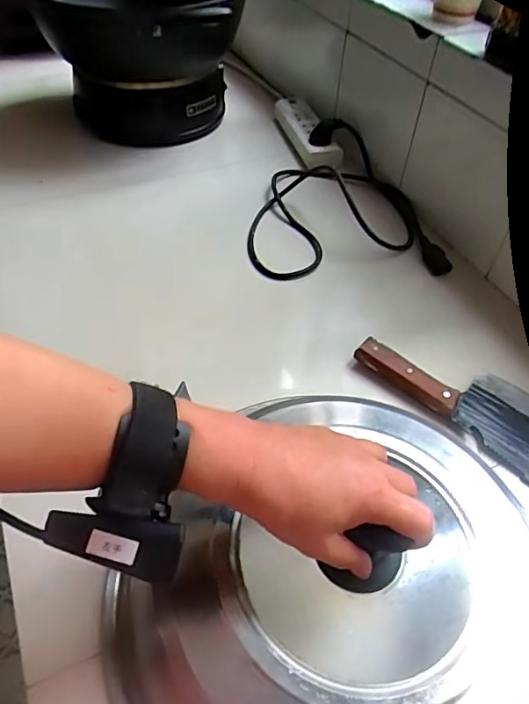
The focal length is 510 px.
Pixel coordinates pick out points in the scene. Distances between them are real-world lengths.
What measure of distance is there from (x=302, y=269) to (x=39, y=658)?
48.8 centimetres

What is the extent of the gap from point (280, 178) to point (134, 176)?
9.30 inches

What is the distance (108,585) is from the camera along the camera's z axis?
0.382 m

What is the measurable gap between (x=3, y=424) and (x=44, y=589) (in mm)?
209

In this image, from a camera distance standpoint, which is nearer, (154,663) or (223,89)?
(154,663)

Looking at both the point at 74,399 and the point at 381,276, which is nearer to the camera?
the point at 74,399

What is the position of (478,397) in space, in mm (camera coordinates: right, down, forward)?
(217, 46, 521)

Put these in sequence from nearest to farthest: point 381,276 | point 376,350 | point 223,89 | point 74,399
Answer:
point 74,399 < point 376,350 < point 381,276 < point 223,89

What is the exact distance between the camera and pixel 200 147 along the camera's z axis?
2.947 feet

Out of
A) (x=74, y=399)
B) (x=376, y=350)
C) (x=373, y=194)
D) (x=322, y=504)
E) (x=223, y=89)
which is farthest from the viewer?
(x=223, y=89)

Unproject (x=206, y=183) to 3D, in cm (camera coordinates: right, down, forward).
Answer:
(-9.5, -27.2, 83.2)

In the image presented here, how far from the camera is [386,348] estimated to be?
21.61 inches

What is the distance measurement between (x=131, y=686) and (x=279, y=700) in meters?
0.128

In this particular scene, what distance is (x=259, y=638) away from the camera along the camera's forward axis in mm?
315

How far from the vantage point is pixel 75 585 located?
1.255 feet

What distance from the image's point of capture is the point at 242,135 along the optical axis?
0.941m

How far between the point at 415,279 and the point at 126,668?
0.518m

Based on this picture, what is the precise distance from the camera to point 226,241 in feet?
2.695

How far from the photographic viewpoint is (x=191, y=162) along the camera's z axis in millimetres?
860

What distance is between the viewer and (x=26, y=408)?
0.239 meters

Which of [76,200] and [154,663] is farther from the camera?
[76,200]

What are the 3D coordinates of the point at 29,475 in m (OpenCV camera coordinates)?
(-0.114, 0.060, 0.250)

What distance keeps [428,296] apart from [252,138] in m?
0.498
